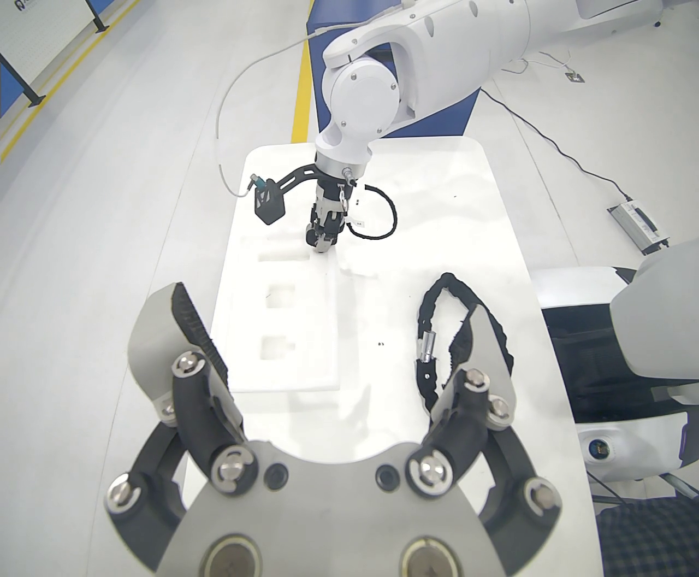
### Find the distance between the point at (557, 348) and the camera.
72.5cm

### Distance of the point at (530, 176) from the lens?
136.8cm

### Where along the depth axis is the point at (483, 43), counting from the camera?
24.6cm

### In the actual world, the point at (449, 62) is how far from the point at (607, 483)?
92.5cm

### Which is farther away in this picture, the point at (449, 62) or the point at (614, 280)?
the point at (614, 280)

